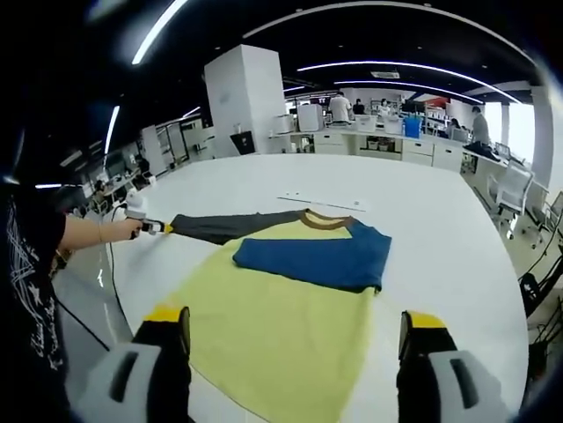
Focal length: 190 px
Q: Is the separation between the spot at (253,241) and the camera under 30 cm? Return a boolean.
A: false
Q: Now find how far the spot at (408,333) is from the spot at (316,66). [cm]
A: 573.6
Q: Depth order question: does the spot at (408,333) come after the spot at (203,162) going away from the camera? Return a boolean.
A: false
Q: What is the depth value of the spot at (202,179)? [cm]
A: 103.3
